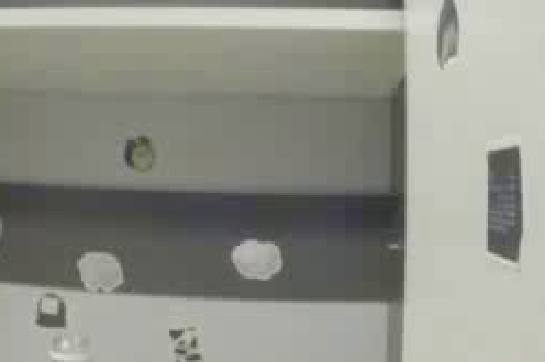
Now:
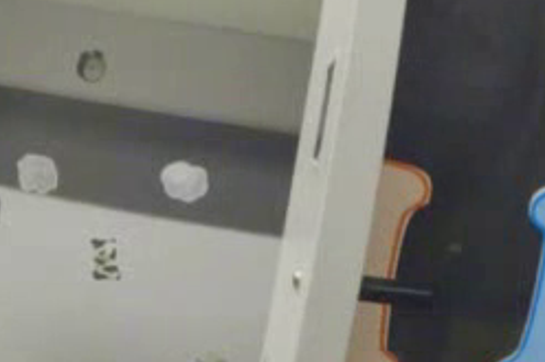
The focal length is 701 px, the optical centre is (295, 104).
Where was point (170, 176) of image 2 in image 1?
[241, 256]
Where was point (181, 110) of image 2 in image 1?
[242, 188]
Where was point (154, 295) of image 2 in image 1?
out of view
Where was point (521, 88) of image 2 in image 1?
out of view
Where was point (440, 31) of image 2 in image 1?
hidden
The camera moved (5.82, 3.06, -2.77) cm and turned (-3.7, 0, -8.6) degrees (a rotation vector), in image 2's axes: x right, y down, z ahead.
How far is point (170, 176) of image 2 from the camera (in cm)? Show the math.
In image 1: (241, 256)
Lens distortion: too large to triangulate
Estimated depth: about 73.7 cm
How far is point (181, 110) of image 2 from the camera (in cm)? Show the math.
In image 1: (242, 188)
Lens distortion: too large to triangulate
Estimated depth: about 74.3 cm
